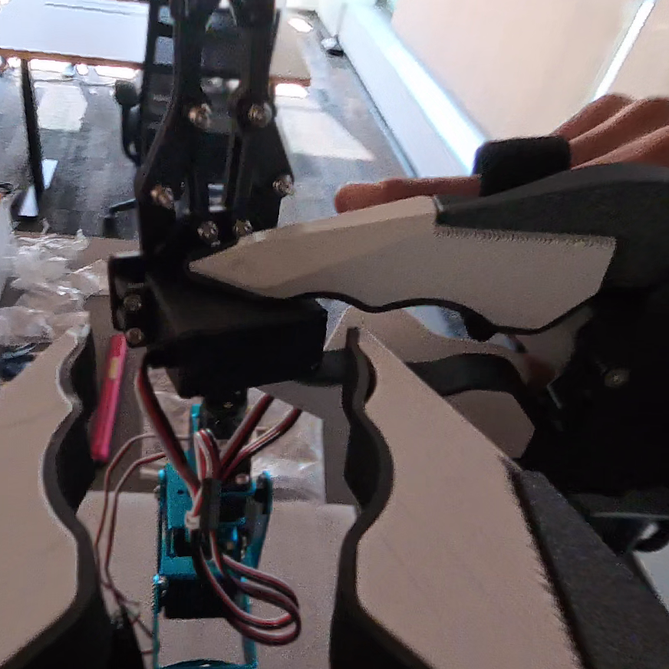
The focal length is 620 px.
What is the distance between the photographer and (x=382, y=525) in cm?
8.3

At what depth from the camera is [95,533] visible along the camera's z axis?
1.470ft

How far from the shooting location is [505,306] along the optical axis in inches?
6.42

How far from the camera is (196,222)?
0.163 metres

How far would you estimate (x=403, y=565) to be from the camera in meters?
0.077

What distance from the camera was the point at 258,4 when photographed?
0.152m

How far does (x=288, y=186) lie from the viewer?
0.174m

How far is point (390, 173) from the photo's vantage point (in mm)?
3850
